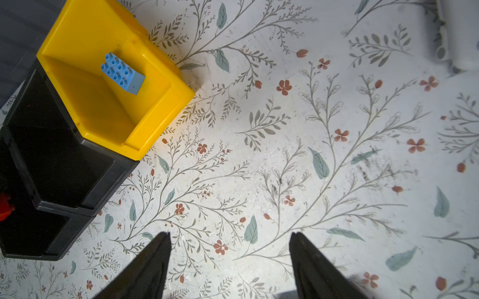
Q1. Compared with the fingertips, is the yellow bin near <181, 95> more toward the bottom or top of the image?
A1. Top

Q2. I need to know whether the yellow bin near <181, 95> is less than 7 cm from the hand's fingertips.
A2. No

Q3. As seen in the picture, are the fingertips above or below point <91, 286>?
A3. Above

